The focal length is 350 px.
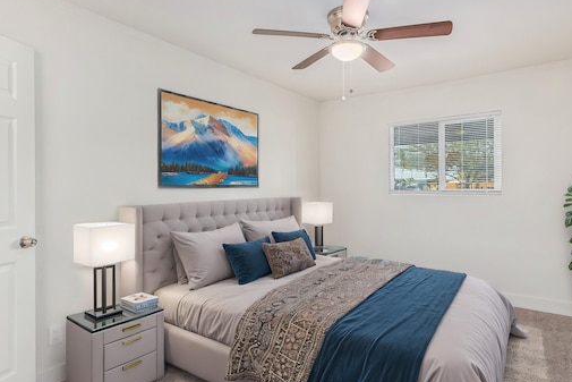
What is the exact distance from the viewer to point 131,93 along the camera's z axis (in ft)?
9.44

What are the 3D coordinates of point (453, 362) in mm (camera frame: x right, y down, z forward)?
(753, 768, 1558)

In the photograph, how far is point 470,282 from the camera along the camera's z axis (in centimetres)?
274

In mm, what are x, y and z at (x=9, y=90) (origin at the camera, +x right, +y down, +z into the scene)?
(-1653, -602, 2112)

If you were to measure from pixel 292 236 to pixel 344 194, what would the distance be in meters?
1.78

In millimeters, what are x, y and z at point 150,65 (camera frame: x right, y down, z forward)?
(-1158, -1071, 3002)

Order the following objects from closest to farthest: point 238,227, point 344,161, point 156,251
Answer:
point 156,251, point 238,227, point 344,161

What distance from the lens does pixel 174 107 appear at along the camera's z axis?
3.19 meters

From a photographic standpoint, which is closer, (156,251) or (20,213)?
(20,213)

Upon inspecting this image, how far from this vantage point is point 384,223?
4.67 meters

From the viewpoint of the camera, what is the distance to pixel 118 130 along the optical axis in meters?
2.79

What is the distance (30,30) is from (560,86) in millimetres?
4681

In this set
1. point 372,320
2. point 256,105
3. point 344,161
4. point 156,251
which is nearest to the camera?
point 372,320

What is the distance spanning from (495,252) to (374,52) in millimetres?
2835

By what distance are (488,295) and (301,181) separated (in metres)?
2.82

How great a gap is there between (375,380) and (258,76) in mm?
3381

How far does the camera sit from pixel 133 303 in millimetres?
2422

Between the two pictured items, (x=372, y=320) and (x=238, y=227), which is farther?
(x=238, y=227)

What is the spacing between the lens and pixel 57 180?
7.93ft

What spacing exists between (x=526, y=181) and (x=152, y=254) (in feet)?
12.6

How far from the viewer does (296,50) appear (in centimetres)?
326

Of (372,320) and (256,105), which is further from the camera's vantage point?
(256,105)

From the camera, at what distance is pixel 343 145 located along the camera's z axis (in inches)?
198
